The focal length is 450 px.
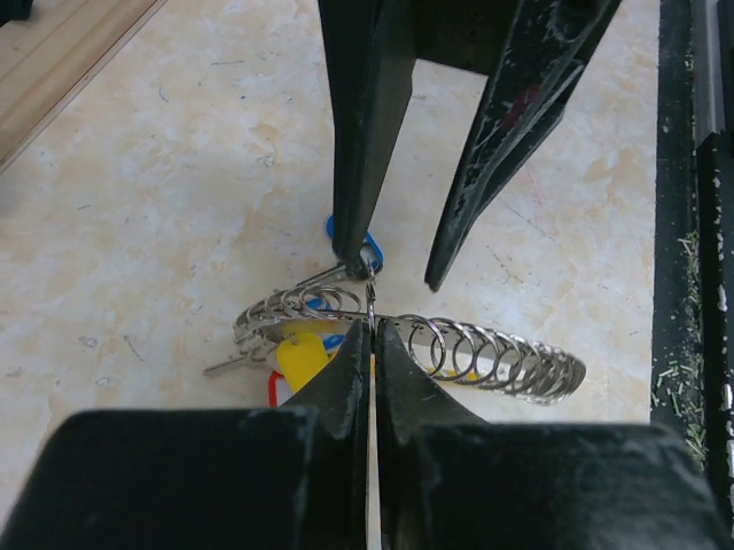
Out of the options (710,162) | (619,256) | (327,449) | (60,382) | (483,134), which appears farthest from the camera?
(710,162)

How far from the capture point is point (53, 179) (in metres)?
0.287

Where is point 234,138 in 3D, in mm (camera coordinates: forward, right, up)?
(310, -96, 96)

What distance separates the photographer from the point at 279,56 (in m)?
0.347

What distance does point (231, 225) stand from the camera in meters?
0.281

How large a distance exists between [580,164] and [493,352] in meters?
0.230

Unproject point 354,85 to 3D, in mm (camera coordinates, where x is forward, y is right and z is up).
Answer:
(110, -4, 47)

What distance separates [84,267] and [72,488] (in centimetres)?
27.7

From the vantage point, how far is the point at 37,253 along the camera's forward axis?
0.264 m

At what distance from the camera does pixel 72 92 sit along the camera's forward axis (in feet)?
1.029

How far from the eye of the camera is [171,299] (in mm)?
258

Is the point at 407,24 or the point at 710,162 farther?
the point at 710,162

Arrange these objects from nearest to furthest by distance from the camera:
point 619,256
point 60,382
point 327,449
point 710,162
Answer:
point 327,449 → point 60,382 → point 619,256 → point 710,162

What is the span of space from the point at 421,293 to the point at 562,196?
0.414ft

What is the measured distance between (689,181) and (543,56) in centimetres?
32.1

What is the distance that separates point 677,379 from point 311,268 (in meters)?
0.234

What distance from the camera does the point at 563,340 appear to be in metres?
0.262

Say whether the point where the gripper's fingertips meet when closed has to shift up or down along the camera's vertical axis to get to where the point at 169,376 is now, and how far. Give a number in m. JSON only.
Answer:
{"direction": "down", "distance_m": 0.035}

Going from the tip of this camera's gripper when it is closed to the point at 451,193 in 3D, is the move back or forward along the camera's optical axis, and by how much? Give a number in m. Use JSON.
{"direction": "back", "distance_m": 0.029}

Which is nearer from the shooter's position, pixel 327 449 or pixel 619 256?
pixel 327 449

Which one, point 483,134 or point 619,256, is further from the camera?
point 619,256

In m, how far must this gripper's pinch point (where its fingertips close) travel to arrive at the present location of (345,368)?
0.047

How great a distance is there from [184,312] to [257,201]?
0.084m

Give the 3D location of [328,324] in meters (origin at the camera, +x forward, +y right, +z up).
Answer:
(0.155, -0.015, -0.017)

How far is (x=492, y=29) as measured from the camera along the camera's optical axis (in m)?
0.132

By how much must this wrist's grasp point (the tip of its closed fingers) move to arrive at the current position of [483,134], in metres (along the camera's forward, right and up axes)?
(-0.041, 0.026, 0.053)

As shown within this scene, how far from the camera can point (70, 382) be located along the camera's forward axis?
234 mm
